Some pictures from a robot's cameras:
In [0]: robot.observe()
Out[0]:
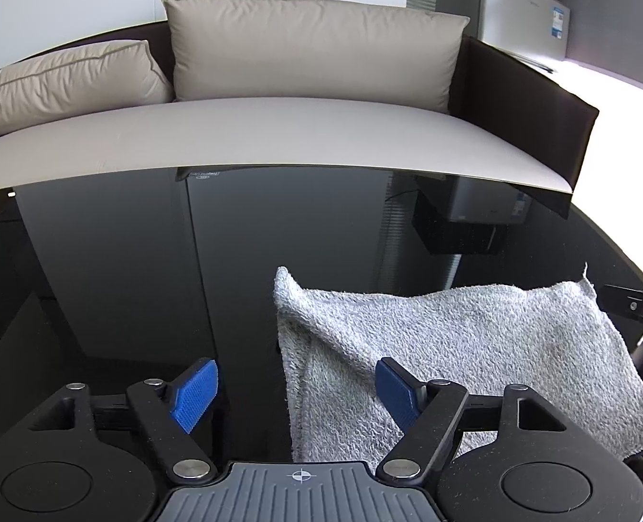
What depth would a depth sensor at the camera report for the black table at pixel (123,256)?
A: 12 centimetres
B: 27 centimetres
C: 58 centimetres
B
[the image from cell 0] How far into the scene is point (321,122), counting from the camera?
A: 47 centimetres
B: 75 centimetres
B
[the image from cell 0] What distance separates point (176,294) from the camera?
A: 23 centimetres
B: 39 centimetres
A
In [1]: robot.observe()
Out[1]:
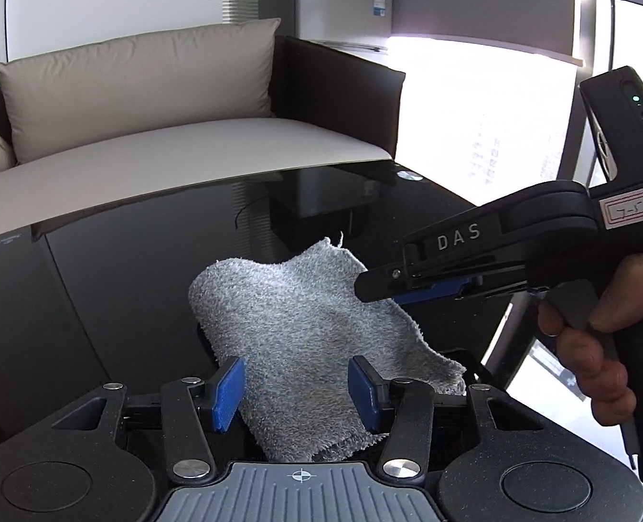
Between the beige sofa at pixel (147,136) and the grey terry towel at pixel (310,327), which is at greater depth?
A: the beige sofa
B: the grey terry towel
A
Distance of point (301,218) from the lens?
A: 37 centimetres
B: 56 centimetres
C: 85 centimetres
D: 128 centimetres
A
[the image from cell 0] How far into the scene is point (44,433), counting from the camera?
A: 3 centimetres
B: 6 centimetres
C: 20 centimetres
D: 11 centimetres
B
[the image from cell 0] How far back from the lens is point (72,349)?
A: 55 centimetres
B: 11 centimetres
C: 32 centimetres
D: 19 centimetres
D
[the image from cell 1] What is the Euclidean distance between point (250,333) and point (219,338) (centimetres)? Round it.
2 centimetres
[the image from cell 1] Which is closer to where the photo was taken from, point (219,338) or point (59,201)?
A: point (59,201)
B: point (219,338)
B
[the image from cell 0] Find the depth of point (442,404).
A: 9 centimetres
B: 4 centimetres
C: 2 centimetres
A
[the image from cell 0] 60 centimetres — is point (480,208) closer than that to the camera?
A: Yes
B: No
A
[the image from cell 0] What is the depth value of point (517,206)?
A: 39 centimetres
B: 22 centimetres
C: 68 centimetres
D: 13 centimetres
A
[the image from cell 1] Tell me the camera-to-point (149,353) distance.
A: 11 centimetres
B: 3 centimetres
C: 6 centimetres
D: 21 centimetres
D
